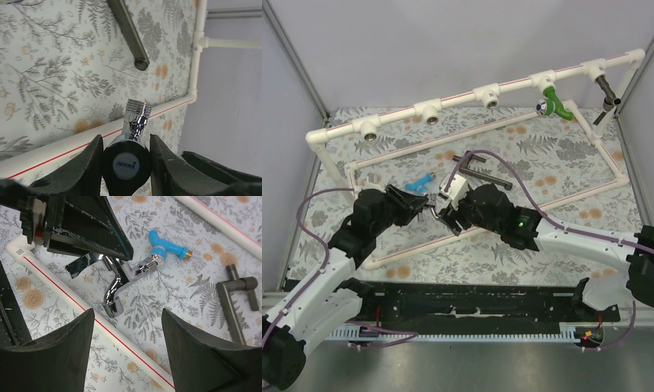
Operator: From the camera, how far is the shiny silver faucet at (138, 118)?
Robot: 16.2 centimeters
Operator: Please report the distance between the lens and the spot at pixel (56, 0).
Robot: 27.5 centimeters
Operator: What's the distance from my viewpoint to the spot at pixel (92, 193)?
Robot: 10.2 centimeters
